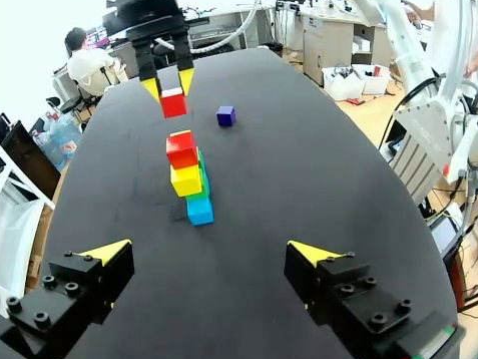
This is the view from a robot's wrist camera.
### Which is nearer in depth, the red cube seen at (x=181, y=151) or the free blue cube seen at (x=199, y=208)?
The red cube.

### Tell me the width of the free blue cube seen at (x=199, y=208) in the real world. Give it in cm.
Around 3.4cm.

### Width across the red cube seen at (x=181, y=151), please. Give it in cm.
Around 3.4cm.

